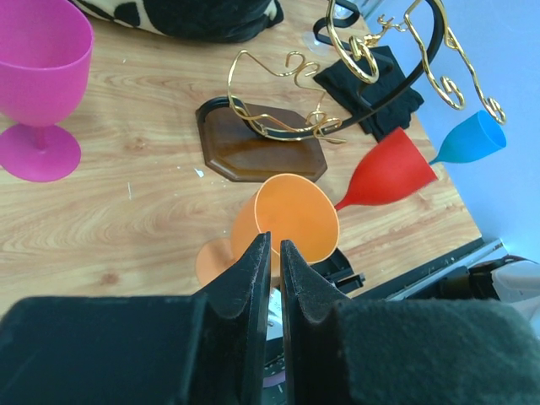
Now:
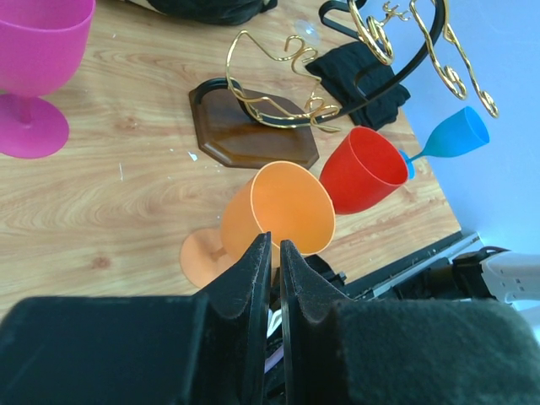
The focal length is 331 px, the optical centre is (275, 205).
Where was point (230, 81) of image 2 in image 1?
[232, 99]
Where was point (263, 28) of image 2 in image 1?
[270, 42]
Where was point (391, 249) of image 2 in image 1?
[404, 259]
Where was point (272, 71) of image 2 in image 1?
[279, 84]
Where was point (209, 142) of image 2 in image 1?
[215, 158]
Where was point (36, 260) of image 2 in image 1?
[49, 278]
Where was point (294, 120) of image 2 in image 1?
[298, 133]
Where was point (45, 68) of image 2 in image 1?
[50, 102]
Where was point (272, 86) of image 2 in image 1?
[279, 99]
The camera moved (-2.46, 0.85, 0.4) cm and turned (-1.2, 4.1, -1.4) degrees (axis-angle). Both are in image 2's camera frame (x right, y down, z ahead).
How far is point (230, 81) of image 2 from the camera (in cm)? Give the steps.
In image 1: (232, 99)
Lens distortion: small
Corrected for the turn = (232, 99) rotated by (1.2, -4.1, 1.4) degrees = (210, 89)
Disparity in x = 210 - 230 = -20 px
Pixels from centre = 210 - 275 = -65 px
Depth = (focal length * move right - pixels from centre * move ahead) / disparity = (331 * (-2.46) - (-65) * 0.4) / (-20) = (-814.26 - (-26)) / (-20) = -788.26 / (-20) = 39.4 cm
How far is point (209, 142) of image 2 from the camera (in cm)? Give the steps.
In image 1: (215, 158)
Lens distortion: small
Corrected for the turn = (215, 158) rotated by (1.2, -4.1, 1.4) degrees = (191, 148)
Disparity in x = 191 - 209 = -18 px
Pixels from centre = 191 - 275 = -84 px
Depth = (focal length * move right - pixels from centre * move ahead) / disparity = (331 * (-2.46) - (-84) * 0.4) / (-18) = (-814.26 - (-33.6)) / (-18) = -780.66 / (-18) = 43.4 cm
